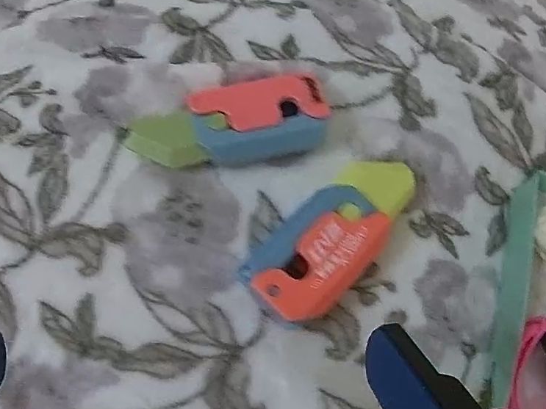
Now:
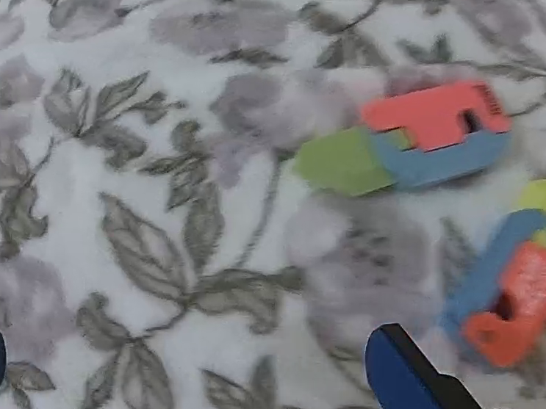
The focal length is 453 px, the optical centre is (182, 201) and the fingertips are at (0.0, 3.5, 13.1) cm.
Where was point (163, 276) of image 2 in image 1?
[18, 226]
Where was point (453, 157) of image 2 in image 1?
[266, 138]
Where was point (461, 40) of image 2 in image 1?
[309, 39]
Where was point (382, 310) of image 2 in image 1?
[190, 264]
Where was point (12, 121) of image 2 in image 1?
out of view
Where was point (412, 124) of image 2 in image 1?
[229, 109]
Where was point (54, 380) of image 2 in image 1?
out of view
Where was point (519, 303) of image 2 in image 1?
[312, 265]
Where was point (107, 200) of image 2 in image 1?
out of view
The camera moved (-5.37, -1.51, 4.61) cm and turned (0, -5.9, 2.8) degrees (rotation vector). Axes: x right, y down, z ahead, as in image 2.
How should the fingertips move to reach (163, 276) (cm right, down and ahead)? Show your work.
Match in image 1: (18, 226)
Lens distortion: too large to triangulate
Depth by eye ~ 19.0 cm
Right of the camera = (x - centre x) * depth / focal length = (163 - 182) * 19.0 / 453 = -0.8 cm
Down from the camera = (y - centre y) * depth / focal length = (276 - 201) * 19.0 / 453 = 3.1 cm
From the fingertips = (right, down, depth) - fingertips = (-0.8, 3.1, 19.0) - (0.0, 3.5, 13.1) = (-0.8, -0.4, 5.9) cm
Between the fingers? no
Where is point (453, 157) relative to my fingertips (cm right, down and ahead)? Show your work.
Match in image 1: (266, 138)
Lens distortion: too large to triangulate
Depth by eye ~ 16.8 cm
Right of the camera ~ 11.6 cm
Down from the camera ~ -1.9 cm
From the fingertips = (right, down, depth) - fingertips = (11.6, -1.9, 16.8) - (0.0, 3.5, 13.1) = (11.6, -5.4, 3.7) cm
Between the fingers? no
